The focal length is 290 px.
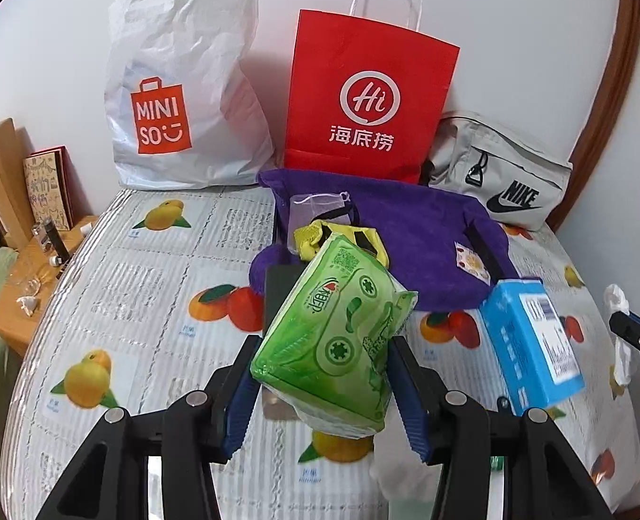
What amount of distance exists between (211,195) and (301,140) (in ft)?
0.522

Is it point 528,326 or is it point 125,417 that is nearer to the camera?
point 125,417

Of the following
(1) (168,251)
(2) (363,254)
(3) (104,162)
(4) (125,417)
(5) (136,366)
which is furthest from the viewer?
(3) (104,162)

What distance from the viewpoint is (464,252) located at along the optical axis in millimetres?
387

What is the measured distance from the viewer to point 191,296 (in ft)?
0.926

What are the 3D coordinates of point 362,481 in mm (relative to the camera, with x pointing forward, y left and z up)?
(184, -33, -179)

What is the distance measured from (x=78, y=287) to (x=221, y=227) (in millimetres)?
205

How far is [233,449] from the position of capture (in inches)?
2.68

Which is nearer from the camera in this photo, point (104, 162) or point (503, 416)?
point (503, 416)

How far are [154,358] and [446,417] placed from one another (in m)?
0.252

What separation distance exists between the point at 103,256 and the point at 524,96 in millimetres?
807

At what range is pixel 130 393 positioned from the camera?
0.198 m

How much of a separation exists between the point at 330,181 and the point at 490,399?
14.12 inches

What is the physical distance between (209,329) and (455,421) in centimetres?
24.5

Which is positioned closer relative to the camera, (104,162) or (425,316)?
(425,316)

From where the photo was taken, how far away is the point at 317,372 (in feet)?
0.304

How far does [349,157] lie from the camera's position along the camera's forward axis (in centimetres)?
43.1

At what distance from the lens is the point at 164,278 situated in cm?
29.1

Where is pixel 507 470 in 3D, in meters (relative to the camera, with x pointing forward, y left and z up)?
(0.054, -0.054, -0.061)

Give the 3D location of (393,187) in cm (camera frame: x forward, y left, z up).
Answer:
(43.6, -11.4, 11.4)

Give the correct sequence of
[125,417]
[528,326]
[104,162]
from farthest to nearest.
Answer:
[104,162], [528,326], [125,417]

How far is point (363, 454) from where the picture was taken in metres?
0.201

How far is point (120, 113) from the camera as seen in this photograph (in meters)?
0.293
